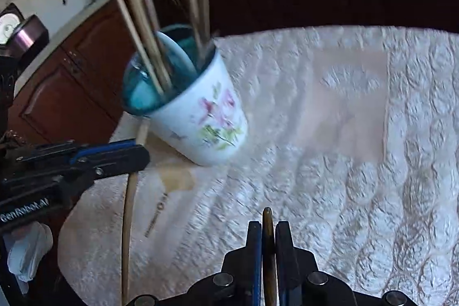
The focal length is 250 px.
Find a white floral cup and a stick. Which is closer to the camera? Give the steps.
White floral cup: at (204, 123), depth ≈ 24.7 cm
Stick: at (131, 184), depth ≈ 19.0 cm
Depths: 19.0 < 24.7
Closer to the camera: stick
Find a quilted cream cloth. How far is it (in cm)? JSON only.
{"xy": [424, 160], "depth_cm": 20.6}
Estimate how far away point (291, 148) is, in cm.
27.2
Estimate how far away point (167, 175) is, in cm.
31.9
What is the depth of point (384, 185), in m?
0.21
